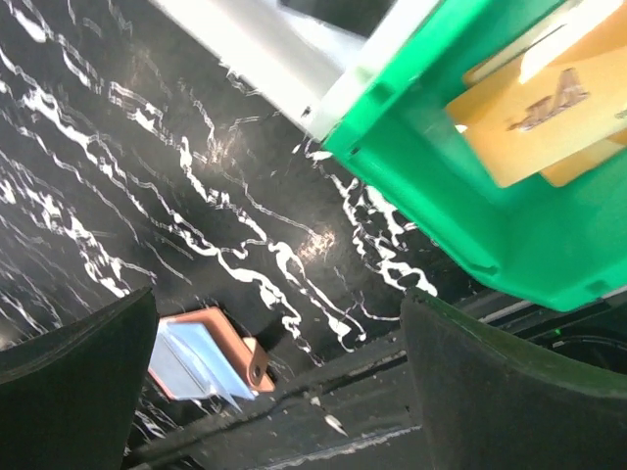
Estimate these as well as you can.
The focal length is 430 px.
Is my hand nearer to the green bin at pixel (x=415, y=147) or to the orange-tan card at pixel (x=572, y=109)?
=> The green bin
Would the card holder at pixel (x=204, y=357) remain out ahead of the end effector after it moves 20 centimetres forward? Reply YES or NO.
=> NO
Is the gripper to the left of the card holder at pixel (x=204, y=357) in the image? Reply YES or NO.
=> NO
